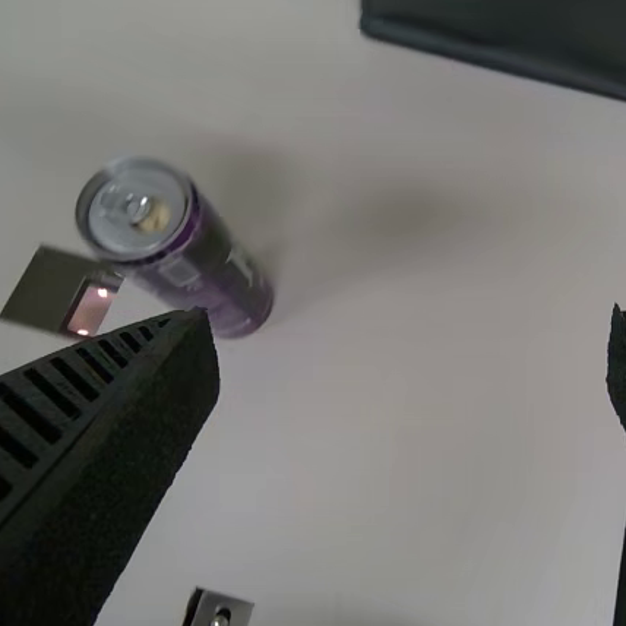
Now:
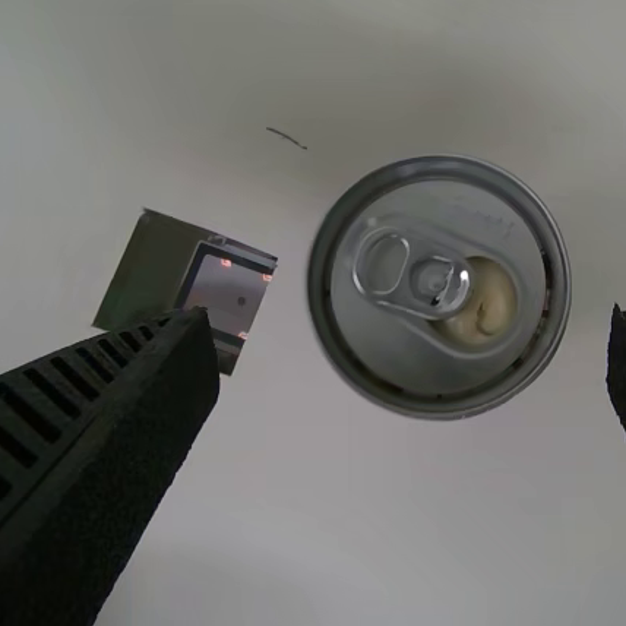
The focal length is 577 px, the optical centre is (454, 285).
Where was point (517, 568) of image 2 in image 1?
[274, 456]
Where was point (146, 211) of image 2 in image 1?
[42, 247]
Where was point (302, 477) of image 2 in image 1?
hidden
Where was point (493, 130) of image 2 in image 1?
[270, 186]
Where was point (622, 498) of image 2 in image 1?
[346, 406]
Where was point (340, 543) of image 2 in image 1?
hidden
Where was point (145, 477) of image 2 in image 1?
on the gripper
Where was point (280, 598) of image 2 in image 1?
hidden
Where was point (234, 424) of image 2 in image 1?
hidden
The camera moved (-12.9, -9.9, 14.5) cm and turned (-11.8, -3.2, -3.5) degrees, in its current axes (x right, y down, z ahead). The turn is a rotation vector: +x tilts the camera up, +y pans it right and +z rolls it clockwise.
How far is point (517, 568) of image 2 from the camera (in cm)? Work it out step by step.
Same point in image 1: (274, 456)
Lens distortion: small
With the camera's turn undone = (274, 456) rotated by (11.8, 3.2, 3.5) degrees = (309, 321)
Parallax in y = 321 - 568 = -247 px
Pixels from centre = 321 - 285 = 36 px
Depth = (focal length × move down - pixels from centre × move ahead) / parallax = (577 × (-9.9) - 36 × 14.5) / (-247) = (-5712.3 - 522) / (-247) = -6234.3 / (-247) = 25.2 cm
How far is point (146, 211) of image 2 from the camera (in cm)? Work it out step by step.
Same point in image 1: (42, 247)
Lens distortion: too large to triangulate
Depth by eye ≈ 27.0 cm
